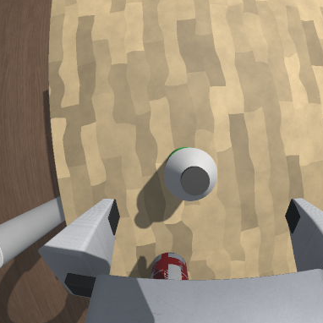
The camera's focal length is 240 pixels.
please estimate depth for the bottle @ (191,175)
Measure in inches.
about 9.7 inches
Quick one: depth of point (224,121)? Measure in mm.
about 421 millimeters
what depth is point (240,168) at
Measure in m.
about 0.426 meters
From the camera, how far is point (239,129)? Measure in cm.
about 42.1 centimeters
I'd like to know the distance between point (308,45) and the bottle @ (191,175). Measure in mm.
about 412 millimeters
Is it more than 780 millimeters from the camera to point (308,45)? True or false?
false
